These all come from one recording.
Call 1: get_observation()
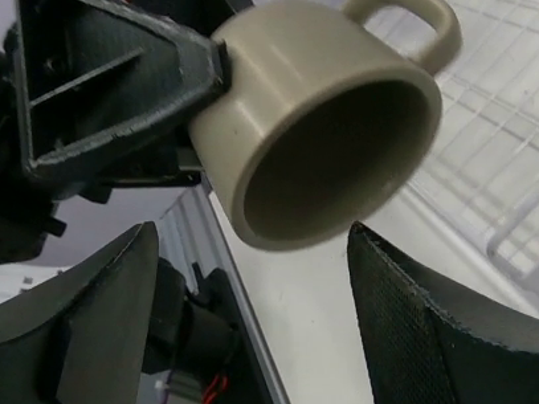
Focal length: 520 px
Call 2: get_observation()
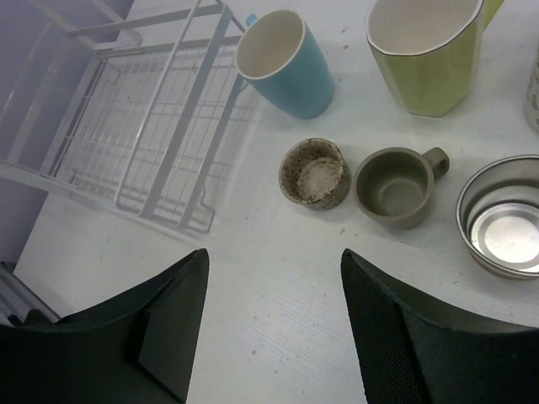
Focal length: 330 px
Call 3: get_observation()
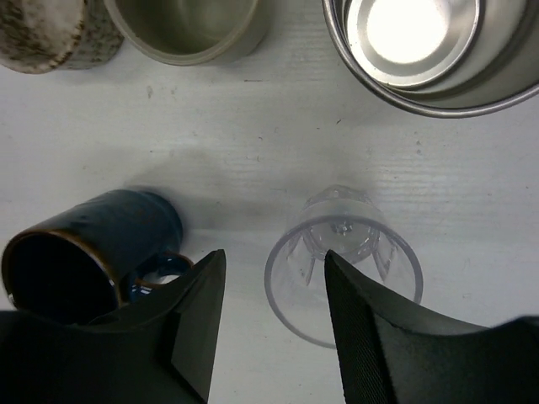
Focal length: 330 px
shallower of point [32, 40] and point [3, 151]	point [32, 40]
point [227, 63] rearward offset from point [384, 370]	109mm
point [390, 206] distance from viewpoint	192mm
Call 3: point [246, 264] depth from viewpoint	222mm
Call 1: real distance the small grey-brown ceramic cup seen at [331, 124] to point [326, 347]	334mm
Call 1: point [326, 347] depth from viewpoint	460mm
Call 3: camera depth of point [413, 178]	185mm
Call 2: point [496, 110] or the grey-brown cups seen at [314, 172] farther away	the grey-brown cups seen at [314, 172]
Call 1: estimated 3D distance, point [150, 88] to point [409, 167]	79mm
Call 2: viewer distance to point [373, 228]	327mm
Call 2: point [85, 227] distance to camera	580mm
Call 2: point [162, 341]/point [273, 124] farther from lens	point [273, 124]
